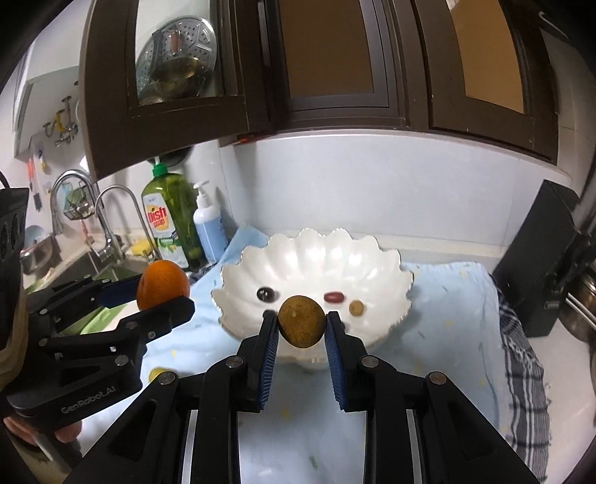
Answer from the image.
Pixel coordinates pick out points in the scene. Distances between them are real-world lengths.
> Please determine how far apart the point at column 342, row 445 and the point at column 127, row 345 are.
21.6 centimetres
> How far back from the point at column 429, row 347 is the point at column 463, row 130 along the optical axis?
5.2 centimetres
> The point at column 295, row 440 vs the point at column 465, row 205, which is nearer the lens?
the point at column 295, row 440
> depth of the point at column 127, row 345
8.4 centimetres
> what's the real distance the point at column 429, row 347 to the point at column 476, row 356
7.8 centimetres
